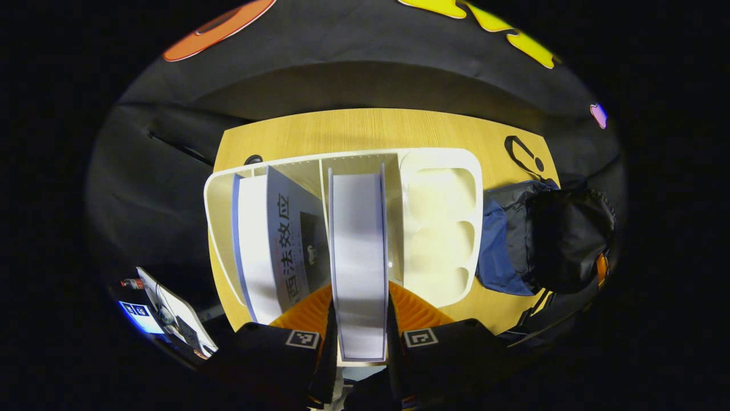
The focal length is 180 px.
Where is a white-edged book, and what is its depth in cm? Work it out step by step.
Position in the image: (358, 239)
Opposite edges: (331, 267), (387, 265)
Span in the image = sqrt((387 - 331)^2 + (267 - 265)^2) = 56 px
True span: about 3.7 cm
Depth = focal length * true span / span in the image = 180 * 3.7 / 56 = 11.9 cm
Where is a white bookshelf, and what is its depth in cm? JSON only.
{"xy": [445, 161], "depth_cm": 17.1}
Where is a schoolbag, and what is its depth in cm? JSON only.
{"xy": [502, 251], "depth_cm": 31.2}
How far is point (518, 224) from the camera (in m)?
0.310
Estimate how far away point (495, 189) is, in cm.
33.3
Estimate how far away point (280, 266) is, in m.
0.117
